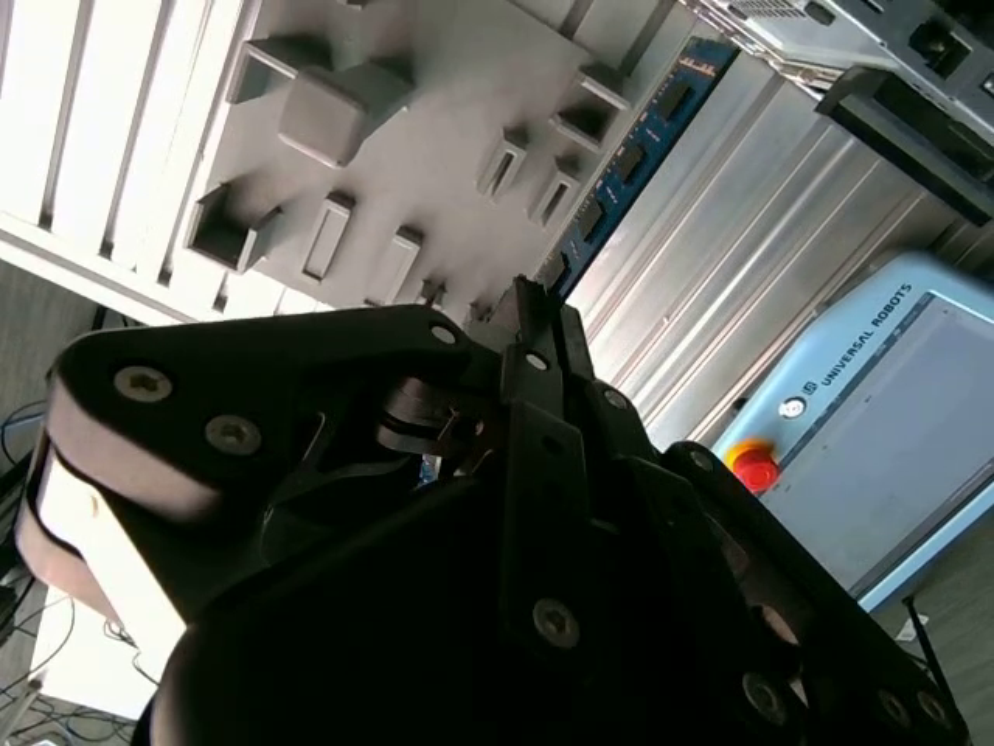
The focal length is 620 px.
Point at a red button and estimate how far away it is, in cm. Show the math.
Position in the image: (754, 465)
Endpoints: (743, 453), (773, 484)
Span in the image = √((773 − 743)² + (484 − 453)²) = 43 px
Real span ≈ 3.0 cm
Depth = focal length × real span / span in the image = 620 × 3.0 / 43 = 43.3 cm
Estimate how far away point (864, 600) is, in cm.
53.2
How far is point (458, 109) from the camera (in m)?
0.357
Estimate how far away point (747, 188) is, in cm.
38.1
